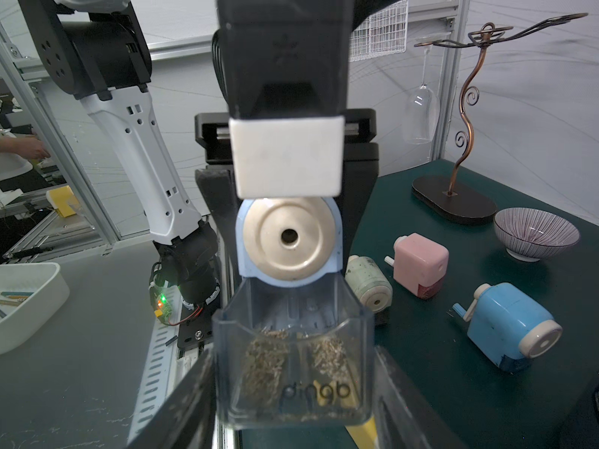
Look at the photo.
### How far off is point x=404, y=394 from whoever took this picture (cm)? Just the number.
7.5

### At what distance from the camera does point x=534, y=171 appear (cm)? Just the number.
59.7

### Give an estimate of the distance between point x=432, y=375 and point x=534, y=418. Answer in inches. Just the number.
3.9

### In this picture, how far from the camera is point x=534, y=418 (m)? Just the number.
0.292

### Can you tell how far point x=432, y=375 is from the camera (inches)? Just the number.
13.3

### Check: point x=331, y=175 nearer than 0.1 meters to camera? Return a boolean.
True

